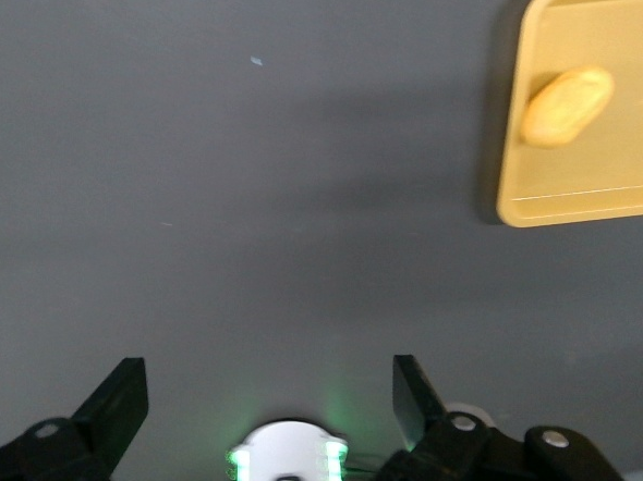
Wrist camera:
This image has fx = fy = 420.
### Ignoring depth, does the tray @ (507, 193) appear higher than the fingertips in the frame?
Yes.

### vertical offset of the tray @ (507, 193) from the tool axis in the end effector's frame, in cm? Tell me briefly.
7.0 cm up in the tool frame.

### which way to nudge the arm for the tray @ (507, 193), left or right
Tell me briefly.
That's right.

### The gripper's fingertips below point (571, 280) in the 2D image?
Yes.

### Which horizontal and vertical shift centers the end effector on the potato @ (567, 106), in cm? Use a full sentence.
Move the gripper 27.2 cm to the right and 15.6 cm up.

